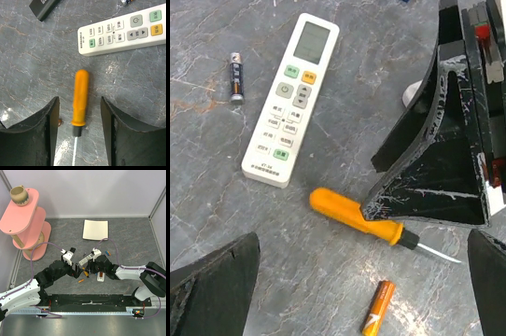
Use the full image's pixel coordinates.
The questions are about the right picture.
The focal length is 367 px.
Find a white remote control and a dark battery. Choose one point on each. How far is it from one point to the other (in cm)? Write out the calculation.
White remote control: pixel (290, 102), depth ≈ 28.1 cm
Dark battery: pixel (235, 75), depth ≈ 28.6 cm
Offset across the image ≈ 5.0 cm
Depth offset = 28.6 - 28.1 = 0.5 cm
Straight-line distance = √(offset across the image² + depth offset²) = √(5.0² + 0.5²) = 5.0 cm
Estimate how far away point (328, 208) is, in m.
0.270
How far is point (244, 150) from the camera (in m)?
0.282
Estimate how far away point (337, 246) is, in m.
0.280
